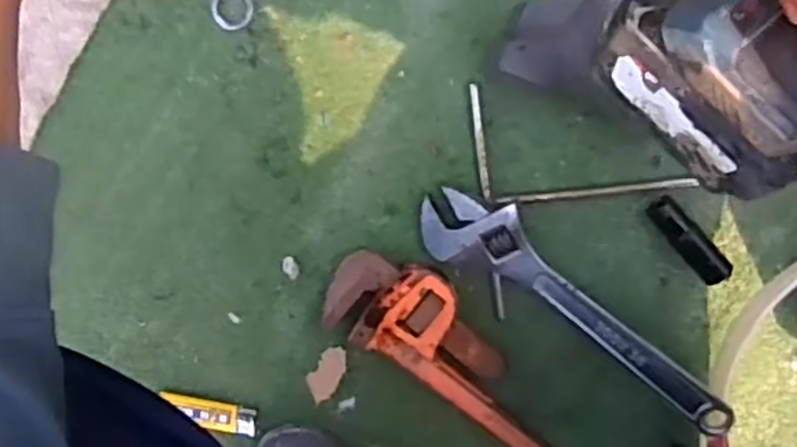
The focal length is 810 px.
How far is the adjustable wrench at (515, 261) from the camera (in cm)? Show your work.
Edge pixels: (420, 208), (732, 409)
Actual size across the line of sight ≈ 28.3 cm
Size in the image = sqrt((732 - 420)^2 + (409 - 208)^2) = 371 px
Depth = focal length * actual size / size in the image = 810 * 28.3 / 371 = 61.8 cm
